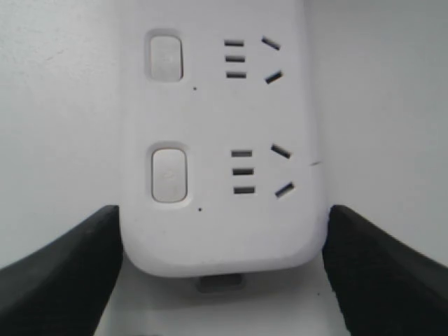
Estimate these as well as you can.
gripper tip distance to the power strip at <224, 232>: 1.1 centimeters
